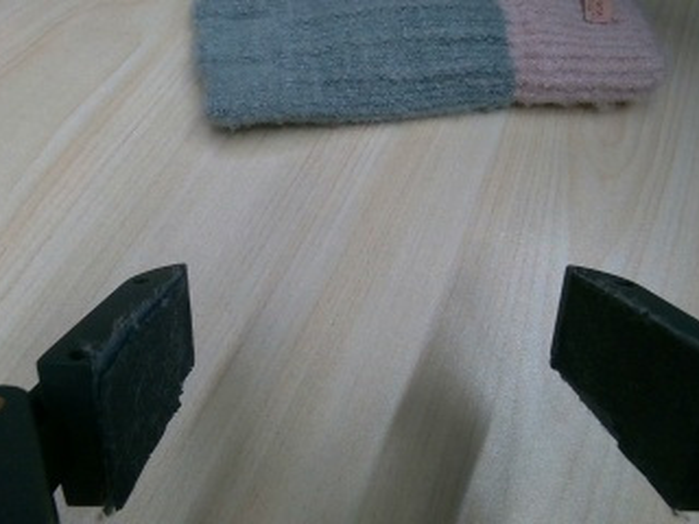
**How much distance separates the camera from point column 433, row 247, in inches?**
Approx. 5 in.

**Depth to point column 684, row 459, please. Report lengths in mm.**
Approx. 67 mm.

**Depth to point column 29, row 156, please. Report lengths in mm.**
Approx. 135 mm.

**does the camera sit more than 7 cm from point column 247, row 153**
Yes.

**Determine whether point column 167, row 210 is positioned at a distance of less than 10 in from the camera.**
Yes.

